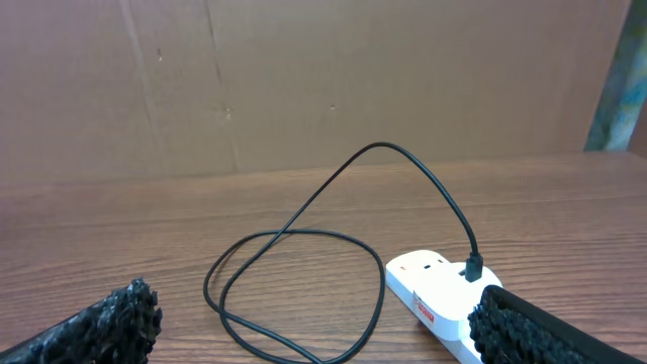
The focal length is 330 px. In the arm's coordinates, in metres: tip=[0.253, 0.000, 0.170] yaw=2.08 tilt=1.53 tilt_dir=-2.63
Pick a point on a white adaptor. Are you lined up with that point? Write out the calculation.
White adaptor: at (428, 282)
Spot straight below the gripper: below the image
Gap right in the image: about 0.078 m
Gap up in the image: about 0.134 m
Image right, in the arm's axes = (cos(yaw), sin(yaw)) = (cos(2.08), sin(2.08)) = (-0.487, 0.873)
Image up, in the arm's axes = (-sin(yaw), cos(yaw)) = (-0.873, -0.487)
Move = gap right * image right + gap up * image up = 0.078 * (-0.487, 0.873) + 0.134 * (-0.873, -0.487) = (-0.155, 0.003) m
New position = tip + move = (0.253, 0.000) + (-0.155, 0.003) = (0.098, 0.003) m
Length of the move = sqrt((-0.155)^2 + 0.003^2) = 0.155 m
Lined up (within 0.02 m)? 0.155 >= 0.02, so no
